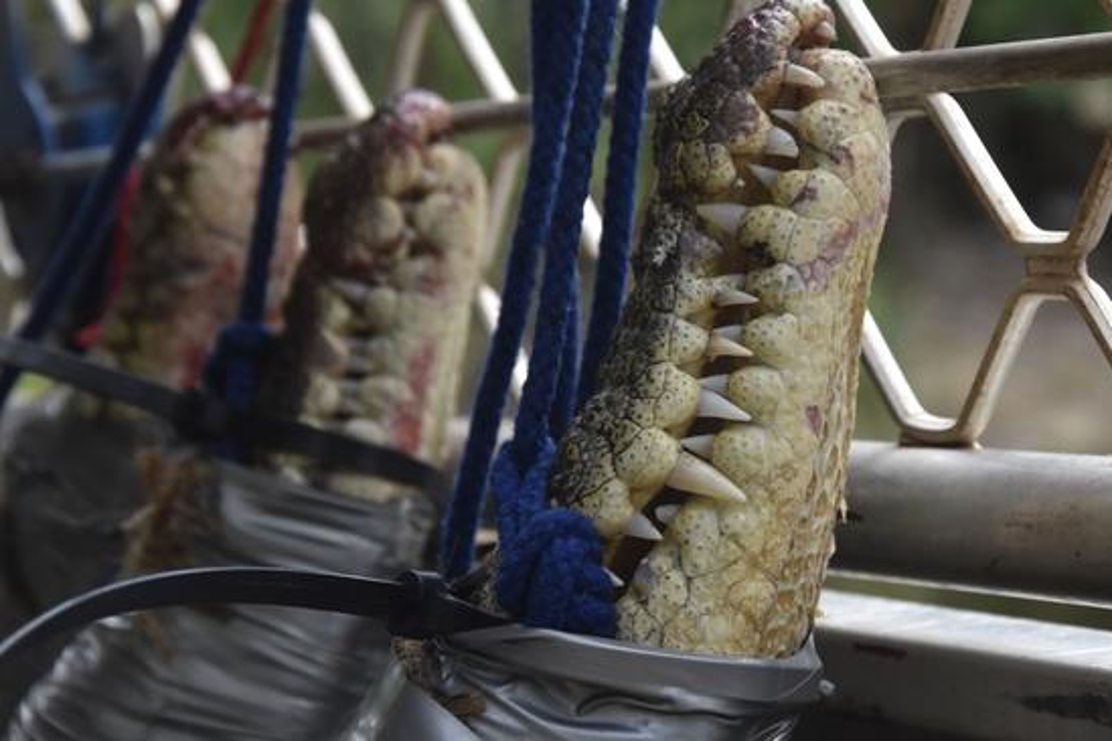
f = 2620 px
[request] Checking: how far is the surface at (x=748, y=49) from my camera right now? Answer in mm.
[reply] 944
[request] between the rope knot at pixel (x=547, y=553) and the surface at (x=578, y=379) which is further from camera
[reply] surface at (x=578, y=379)
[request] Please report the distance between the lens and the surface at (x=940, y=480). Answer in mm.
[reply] 1131
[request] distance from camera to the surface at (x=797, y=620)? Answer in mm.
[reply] 933
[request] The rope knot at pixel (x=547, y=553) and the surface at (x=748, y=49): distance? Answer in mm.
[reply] 196
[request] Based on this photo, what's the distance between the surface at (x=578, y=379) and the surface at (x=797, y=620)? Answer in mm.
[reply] 170
